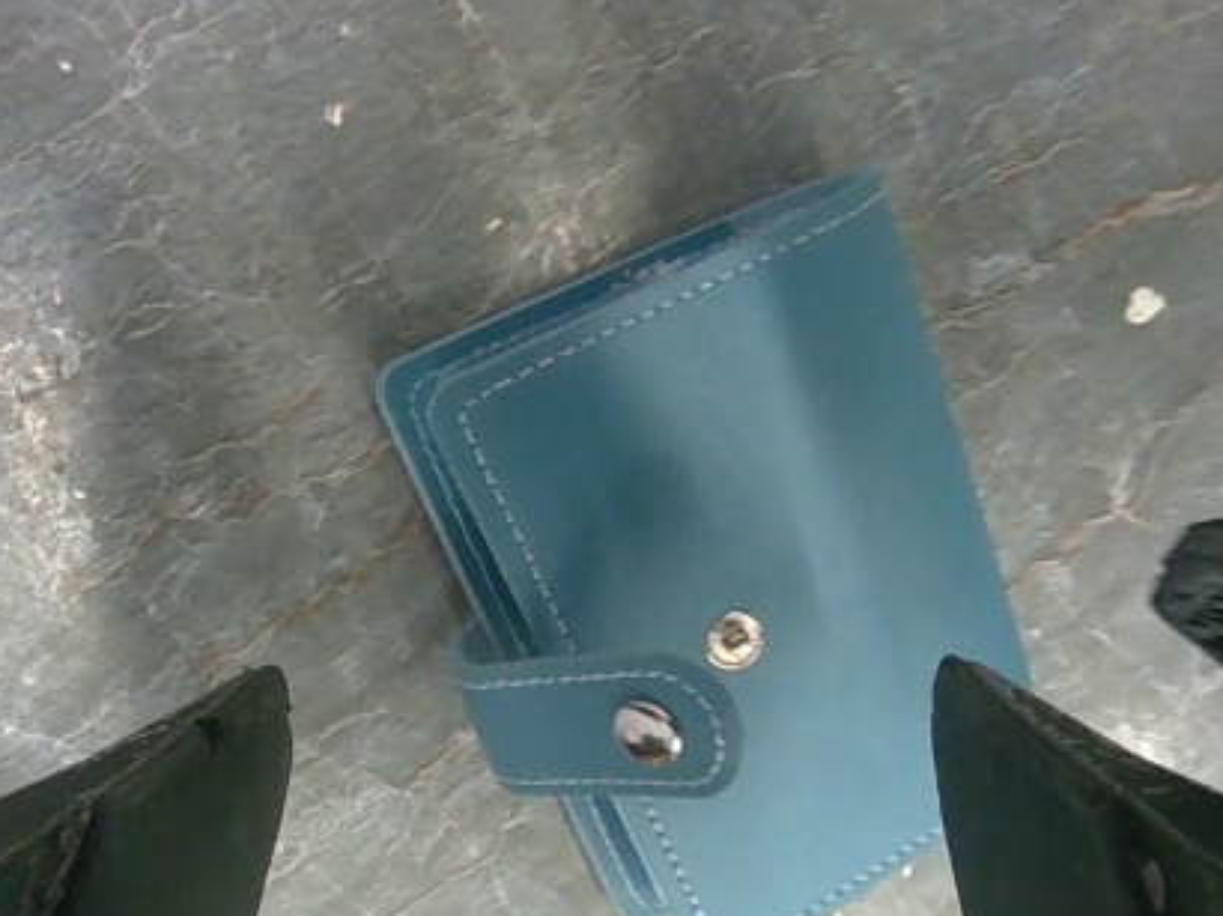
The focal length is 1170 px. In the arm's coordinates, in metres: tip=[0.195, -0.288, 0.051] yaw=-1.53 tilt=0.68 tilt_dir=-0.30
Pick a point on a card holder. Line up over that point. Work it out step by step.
Card holder: at (687, 469)
Spot straight below the gripper: (605, 700)
Error right in the image ≈ 0.016 m
Error up in the image ≈ 0.027 m
Image right, in the arm's axes = (cos(yaw), sin(yaw)) = (cos(-1.53), sin(-1.53)) = (0.041, -0.999)
Image up, in the arm's axes = (-sin(yaw), cos(yaw)) = (0.999, 0.041)
Move = error right · image right + error up · image up = 0.016 · (0.041, -0.999) + 0.027 · (0.999, 0.041) = (0.028, -0.015) m
Target = tip + move = (0.195, -0.288) + (0.028, -0.015) = (0.223, -0.303) m
Length of the move = √(0.028² + (-0.015)²) = 0.032 m
Already lined up (within 0.02 m)? 0.032 ≥ 0.02, so no
